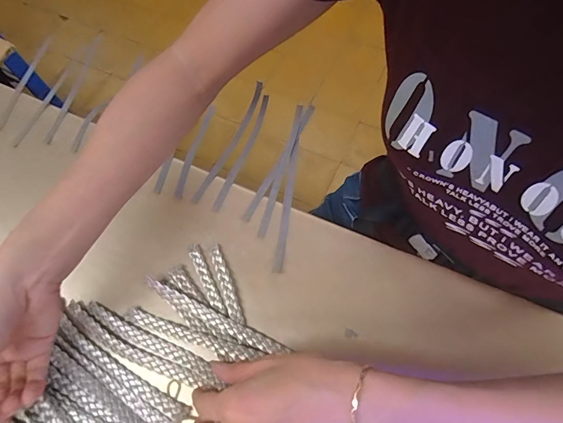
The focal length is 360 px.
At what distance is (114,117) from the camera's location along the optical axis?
11.84 inches

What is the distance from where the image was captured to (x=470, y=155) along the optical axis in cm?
23.5

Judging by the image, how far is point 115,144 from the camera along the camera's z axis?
0.294 m

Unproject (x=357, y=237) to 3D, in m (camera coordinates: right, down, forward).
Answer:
(0.080, 0.028, 0.393)

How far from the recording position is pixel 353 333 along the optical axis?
1.156 feet

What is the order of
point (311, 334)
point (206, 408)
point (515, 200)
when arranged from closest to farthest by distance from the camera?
point (515, 200), point (206, 408), point (311, 334)

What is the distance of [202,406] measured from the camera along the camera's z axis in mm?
277

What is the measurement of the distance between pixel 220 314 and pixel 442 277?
8.96 inches

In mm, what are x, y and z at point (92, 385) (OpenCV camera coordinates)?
(-169, 155, 315)

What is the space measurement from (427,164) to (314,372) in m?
0.165

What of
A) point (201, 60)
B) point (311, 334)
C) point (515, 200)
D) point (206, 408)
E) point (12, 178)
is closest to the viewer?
point (515, 200)

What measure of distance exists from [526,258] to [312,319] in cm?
18.2

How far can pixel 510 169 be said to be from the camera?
0.225 meters

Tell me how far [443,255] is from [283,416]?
0.236m

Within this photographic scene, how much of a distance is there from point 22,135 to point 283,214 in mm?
340

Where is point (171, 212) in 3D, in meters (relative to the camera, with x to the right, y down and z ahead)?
(-0.123, 0.001, 0.400)

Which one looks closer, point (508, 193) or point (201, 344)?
point (508, 193)

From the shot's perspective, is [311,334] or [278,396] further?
[311,334]

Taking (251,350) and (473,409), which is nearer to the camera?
(473,409)

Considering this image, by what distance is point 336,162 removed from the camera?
1.242 metres

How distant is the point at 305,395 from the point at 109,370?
192 millimetres

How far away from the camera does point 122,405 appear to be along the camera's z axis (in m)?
0.312

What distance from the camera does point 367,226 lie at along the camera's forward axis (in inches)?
17.29
